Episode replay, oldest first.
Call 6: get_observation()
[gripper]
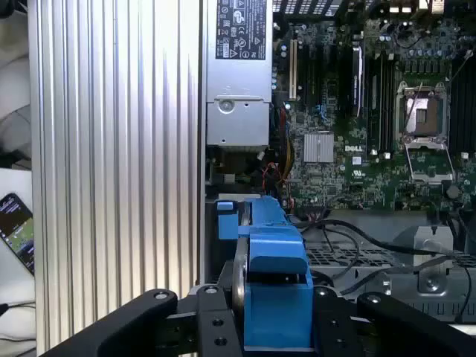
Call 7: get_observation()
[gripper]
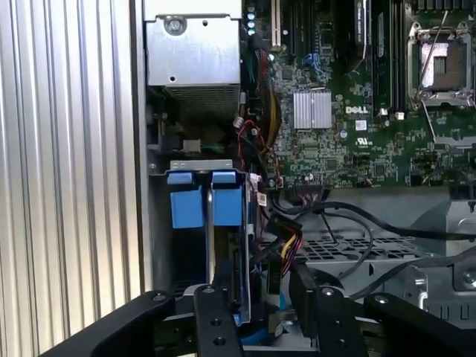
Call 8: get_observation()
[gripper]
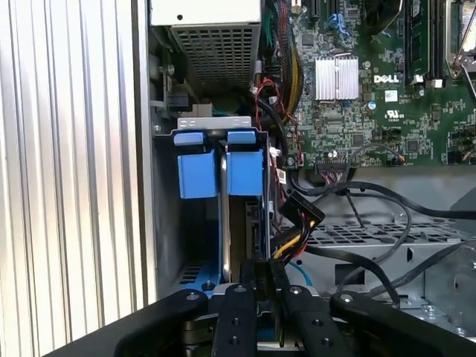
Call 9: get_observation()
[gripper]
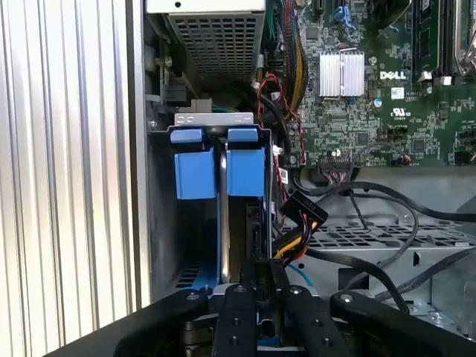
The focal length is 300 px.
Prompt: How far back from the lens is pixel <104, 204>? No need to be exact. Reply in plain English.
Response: Looks like 32 cm.

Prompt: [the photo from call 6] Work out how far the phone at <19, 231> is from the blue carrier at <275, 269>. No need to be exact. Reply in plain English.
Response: My estimate is 63 cm.

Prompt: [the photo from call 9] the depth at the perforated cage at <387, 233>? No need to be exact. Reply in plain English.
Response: The perforated cage at <387, 233> sits about 27 cm away.

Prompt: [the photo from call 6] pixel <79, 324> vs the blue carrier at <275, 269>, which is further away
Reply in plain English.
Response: Pixel <79, 324> is further.

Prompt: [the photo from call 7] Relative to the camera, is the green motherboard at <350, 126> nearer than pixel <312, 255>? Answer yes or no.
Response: no

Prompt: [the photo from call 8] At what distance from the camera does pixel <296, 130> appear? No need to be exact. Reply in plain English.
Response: I'd say 31 cm.

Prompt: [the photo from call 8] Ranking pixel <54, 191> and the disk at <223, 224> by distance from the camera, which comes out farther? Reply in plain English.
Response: I think pixel <54, 191>.

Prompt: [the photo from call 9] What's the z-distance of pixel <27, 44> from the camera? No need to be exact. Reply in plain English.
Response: 31 cm.

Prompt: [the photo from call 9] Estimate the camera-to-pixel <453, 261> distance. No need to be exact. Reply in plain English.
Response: About 20 cm from the camera.

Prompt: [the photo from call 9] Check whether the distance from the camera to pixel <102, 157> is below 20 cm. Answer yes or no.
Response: no

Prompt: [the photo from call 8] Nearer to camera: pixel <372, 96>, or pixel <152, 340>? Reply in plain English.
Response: Pixel <152, 340> is closer to the camera.

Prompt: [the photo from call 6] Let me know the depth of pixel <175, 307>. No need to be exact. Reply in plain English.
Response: 11 cm from the camera.

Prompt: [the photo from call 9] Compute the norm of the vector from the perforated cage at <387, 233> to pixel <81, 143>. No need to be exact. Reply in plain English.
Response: About 33 cm.

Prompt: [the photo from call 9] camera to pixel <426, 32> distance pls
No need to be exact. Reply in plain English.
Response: Pixel <426, 32> sits about 28 cm away.

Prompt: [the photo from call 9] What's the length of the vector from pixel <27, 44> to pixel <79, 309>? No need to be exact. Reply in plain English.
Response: 29 cm

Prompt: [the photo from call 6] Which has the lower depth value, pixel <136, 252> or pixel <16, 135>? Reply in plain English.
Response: Pixel <136, 252>.

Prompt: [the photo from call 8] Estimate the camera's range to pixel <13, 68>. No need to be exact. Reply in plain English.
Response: Close to 33 cm.

